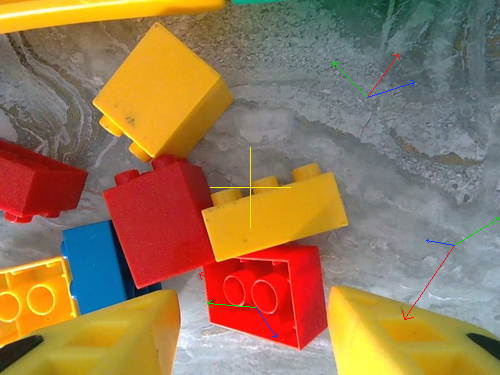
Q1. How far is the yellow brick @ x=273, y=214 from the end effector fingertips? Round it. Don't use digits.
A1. three centimetres

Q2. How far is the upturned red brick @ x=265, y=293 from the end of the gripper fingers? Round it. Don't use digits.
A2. two centimetres

